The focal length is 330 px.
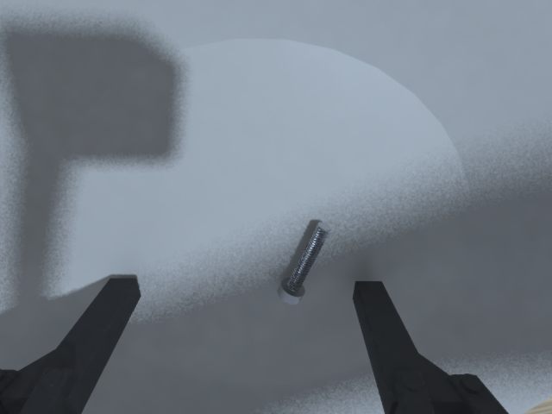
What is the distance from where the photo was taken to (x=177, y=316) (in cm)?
13.3

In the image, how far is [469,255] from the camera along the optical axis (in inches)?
4.71

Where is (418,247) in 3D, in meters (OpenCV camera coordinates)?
(0.052, 0.015, 0.118)

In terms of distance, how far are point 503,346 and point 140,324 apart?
0.148 meters

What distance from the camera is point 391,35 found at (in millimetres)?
82

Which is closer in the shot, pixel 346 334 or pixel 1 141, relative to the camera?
pixel 1 141

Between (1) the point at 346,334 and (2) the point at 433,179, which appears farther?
(1) the point at 346,334

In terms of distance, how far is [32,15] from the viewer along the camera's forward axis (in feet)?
0.246

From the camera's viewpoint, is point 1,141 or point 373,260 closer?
point 1,141

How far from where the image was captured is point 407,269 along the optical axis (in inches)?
4.84

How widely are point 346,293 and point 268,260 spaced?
35 millimetres

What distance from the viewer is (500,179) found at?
0.335 ft

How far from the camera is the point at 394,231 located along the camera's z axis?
0.375 feet

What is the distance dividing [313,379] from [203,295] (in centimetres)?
7.2

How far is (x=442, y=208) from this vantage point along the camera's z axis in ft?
0.361

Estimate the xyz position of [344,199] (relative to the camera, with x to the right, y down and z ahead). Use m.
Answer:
(0.023, -0.002, 0.108)

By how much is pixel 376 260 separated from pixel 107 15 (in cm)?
11.0
